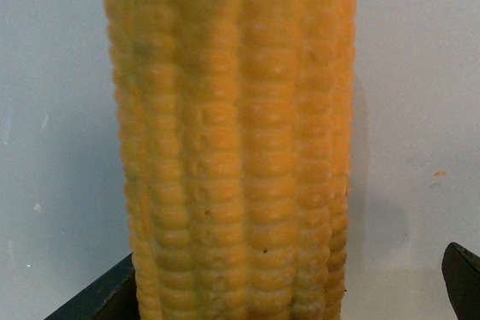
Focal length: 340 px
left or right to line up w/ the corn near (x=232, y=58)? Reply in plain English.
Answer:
left
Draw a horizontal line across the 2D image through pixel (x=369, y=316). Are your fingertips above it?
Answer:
Yes.
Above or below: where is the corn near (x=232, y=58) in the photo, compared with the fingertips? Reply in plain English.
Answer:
In the photo, the corn near (x=232, y=58) is above the fingertips.
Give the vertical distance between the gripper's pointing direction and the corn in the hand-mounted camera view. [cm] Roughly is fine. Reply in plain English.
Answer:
Offset is 6 centimetres up.
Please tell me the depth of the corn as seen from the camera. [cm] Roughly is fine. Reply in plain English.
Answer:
About 6 centimetres from the camera.
